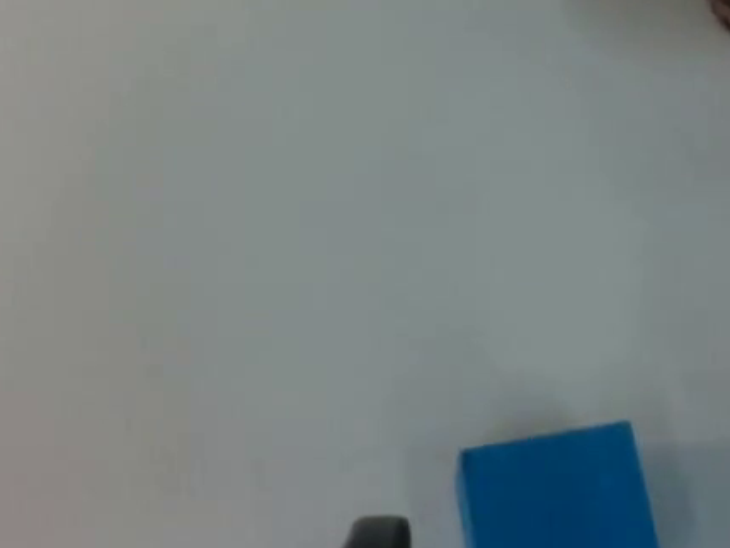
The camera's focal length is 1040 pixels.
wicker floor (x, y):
not in frame
